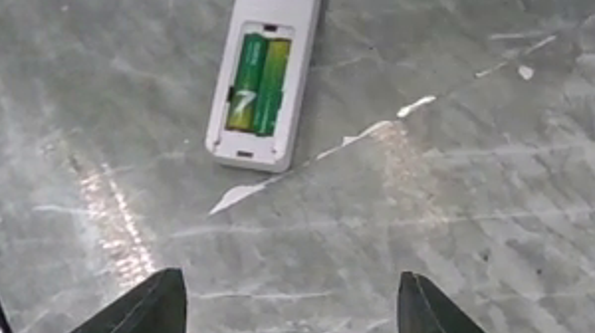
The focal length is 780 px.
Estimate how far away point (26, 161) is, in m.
0.36
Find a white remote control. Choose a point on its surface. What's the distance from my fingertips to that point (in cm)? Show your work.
Where the fingertips would meet: at (288, 292), depth ≈ 14.9 cm
White remote control: at (254, 111), depth ≈ 33.3 cm
Ahead = object depth − fingertip depth = 33.3 − 14.9 = 18.4 cm
Right of the fingertips ≈ -2.1 cm
Down from the fingertips ≈ -5.4 cm
Total distance = √(ahead² + right² + down²) = √(18.4² + (-2.1)² + (-5.4)²) = 19.3 cm
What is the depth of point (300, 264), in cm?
33.6
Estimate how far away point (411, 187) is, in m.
0.34
